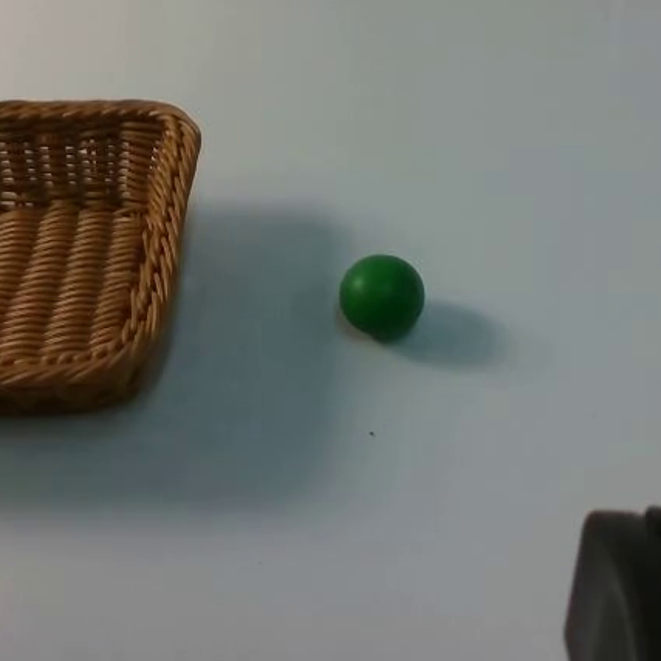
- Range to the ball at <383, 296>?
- 47.7 centimeters.
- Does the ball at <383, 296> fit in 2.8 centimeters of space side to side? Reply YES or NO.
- NO.
